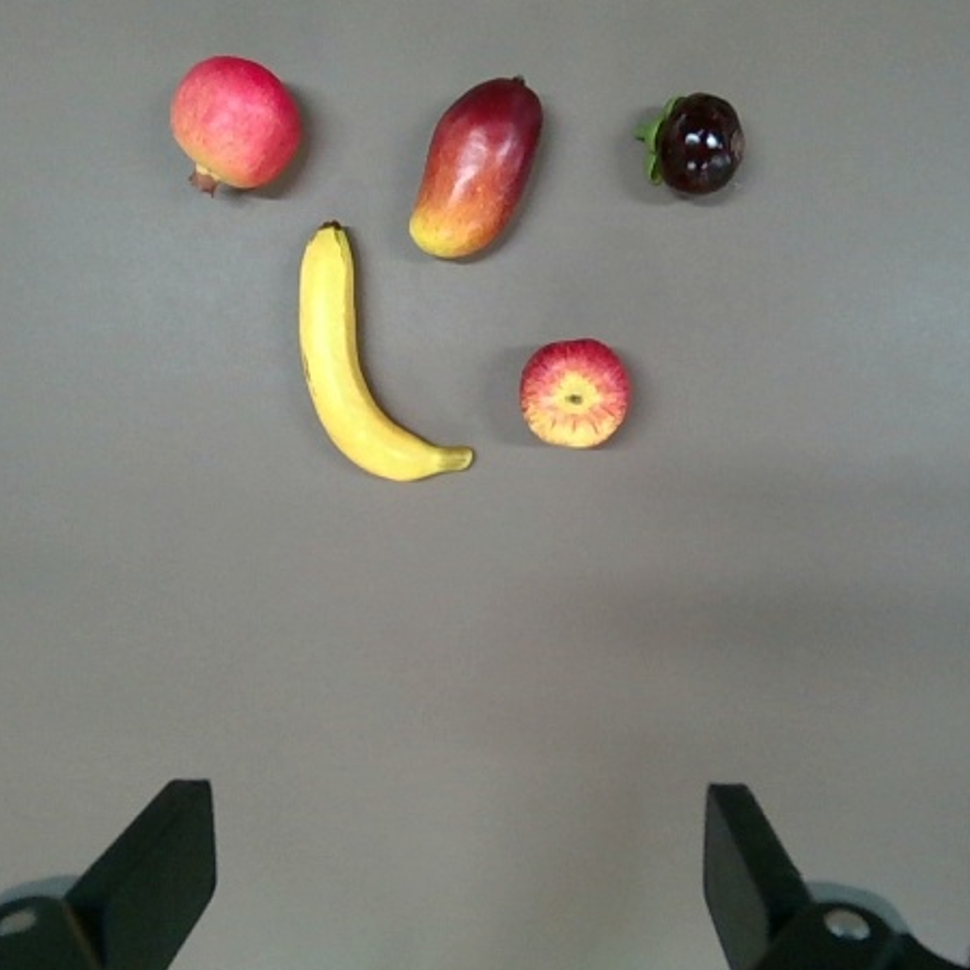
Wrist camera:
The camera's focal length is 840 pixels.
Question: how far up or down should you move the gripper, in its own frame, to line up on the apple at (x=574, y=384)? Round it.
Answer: up 11 cm

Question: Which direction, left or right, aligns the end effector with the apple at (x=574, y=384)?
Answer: right

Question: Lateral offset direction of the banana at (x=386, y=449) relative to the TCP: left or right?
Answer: left

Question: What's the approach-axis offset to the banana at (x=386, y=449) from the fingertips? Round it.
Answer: 43 cm

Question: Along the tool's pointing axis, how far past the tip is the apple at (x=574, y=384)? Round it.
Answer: 39 cm

